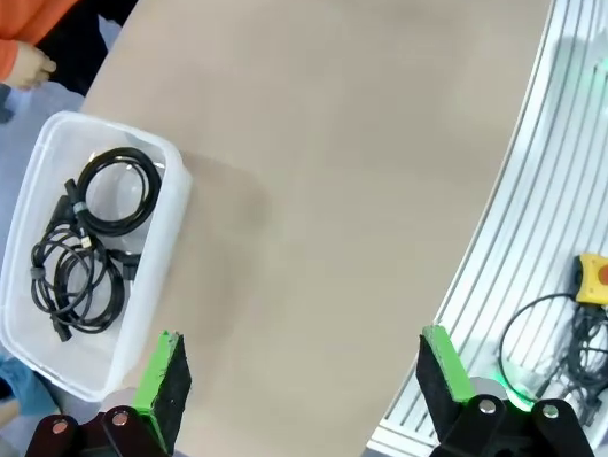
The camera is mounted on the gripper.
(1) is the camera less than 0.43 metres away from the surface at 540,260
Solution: No
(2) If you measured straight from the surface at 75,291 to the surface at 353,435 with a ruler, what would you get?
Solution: Just about 44.7 centimetres.
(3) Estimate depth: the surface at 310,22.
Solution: Around 53.5 centimetres.
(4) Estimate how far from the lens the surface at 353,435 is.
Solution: Looks like 51.4 centimetres.
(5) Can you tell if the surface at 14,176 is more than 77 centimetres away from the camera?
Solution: Yes
